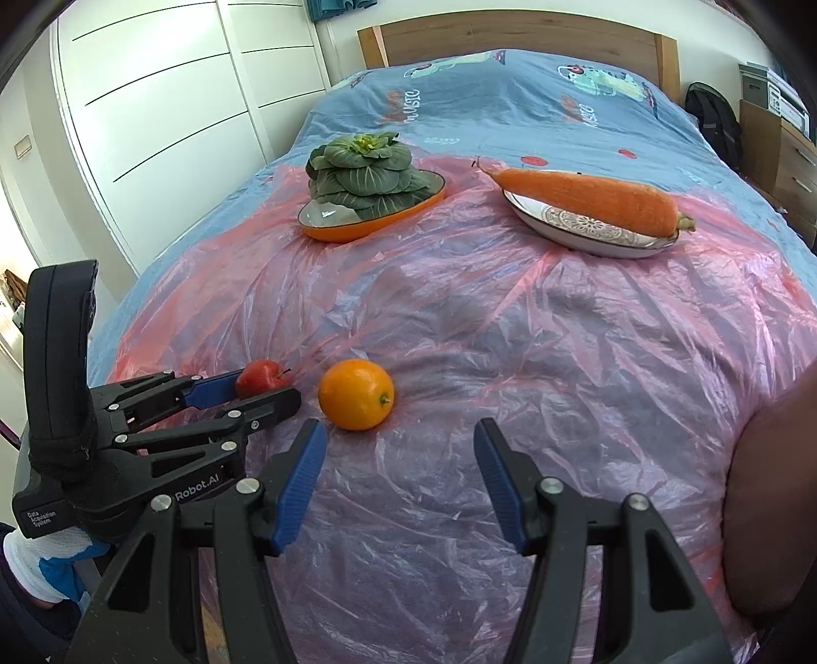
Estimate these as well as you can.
If the arm is centered on the orange at (356, 393) and needs to be centered on the carrot, does it move right or left in the camera view? Return JSON.
=> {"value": "right"}
If you flipped this picture across its vertical axis, on which side of the carrot would the orange at (356, 393) be: right or left? Return JSON.
=> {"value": "right"}
